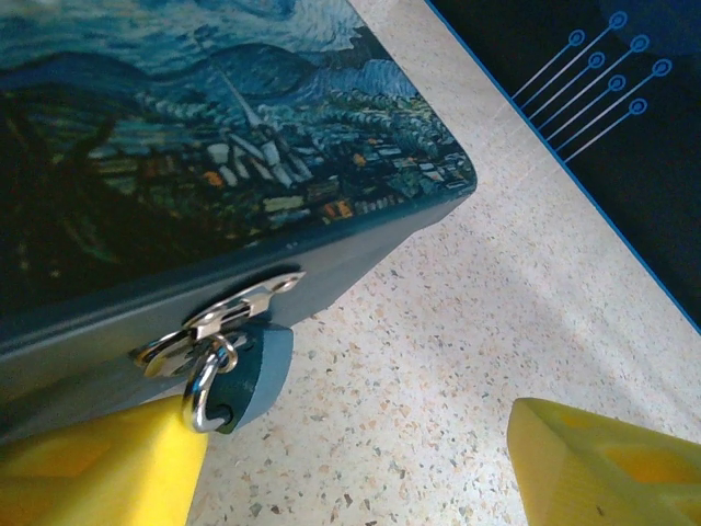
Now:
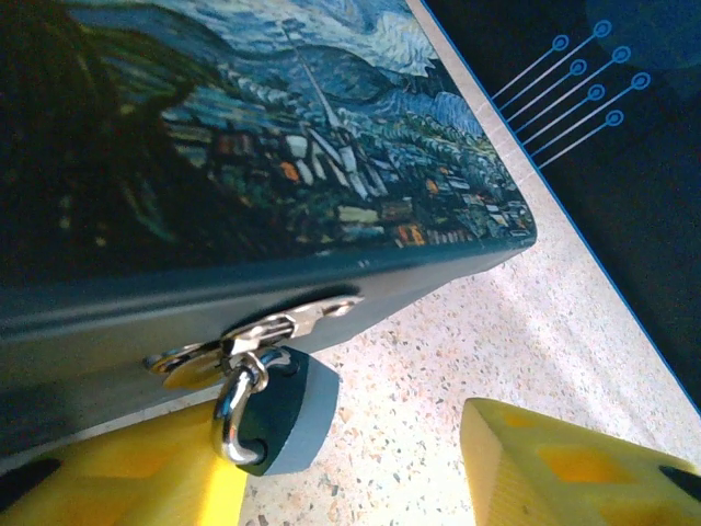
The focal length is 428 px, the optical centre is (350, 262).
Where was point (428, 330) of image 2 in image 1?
[470, 332]
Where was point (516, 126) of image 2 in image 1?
[538, 123]
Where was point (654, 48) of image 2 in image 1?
[673, 34]
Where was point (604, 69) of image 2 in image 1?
[622, 60]
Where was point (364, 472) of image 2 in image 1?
[426, 459]
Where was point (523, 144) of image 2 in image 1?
[546, 139]
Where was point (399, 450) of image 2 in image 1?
[454, 439]
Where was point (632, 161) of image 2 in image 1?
[659, 147]
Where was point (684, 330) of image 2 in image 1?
out of view
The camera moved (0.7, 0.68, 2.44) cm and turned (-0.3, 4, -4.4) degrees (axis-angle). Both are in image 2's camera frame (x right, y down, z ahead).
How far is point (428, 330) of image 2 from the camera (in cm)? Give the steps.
Same point in image 1: (470, 332)
Lens distortion: small
Without the rotation = (470, 332) rotated by (0.3, -4, 4.4) degrees = (433, 336)
Shift in y = 336 - 330 = 6 px, too small to triangulate
Depth by eye ≈ 19.0 cm
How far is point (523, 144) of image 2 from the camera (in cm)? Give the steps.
Same point in image 1: (546, 139)
Lens distortion: small
Without the rotation = (546, 139) rotated by (0.3, -4, 4.4) degrees = (520, 154)
Shift in y = 154 - 144 = 10 px
Pixels from centre = 154 - 262 = -108 px
Depth = (focal length · move down - pixels from centre · move ahead) / shift = (428 · 0.68 - (-108) · 2.44) / 10 = (291.04 - (-263.52)) / 10 = 554.56 / 10 = 55.5 cm
